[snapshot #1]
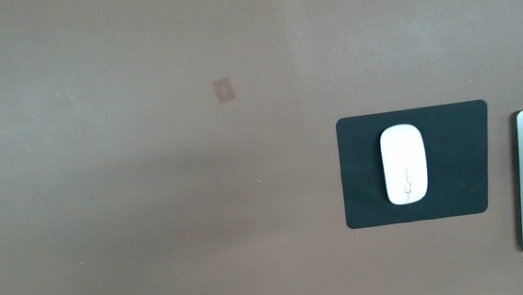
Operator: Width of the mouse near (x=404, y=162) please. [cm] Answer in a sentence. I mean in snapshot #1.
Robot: A grasp on the mouse near (x=404, y=162) requires a jaw opening of about 5.9 centimeters.
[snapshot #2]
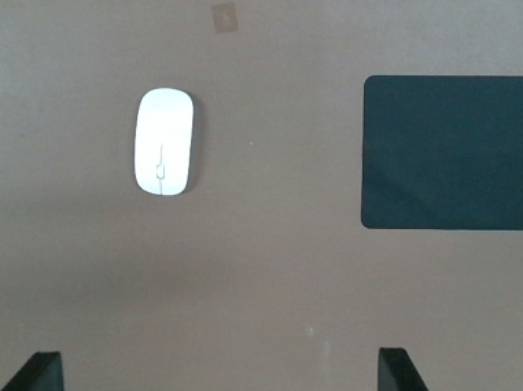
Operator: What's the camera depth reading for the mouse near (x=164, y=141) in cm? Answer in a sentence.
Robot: Seen from the camera, the mouse near (x=164, y=141) lies at a depth of 55.8 centimeters.
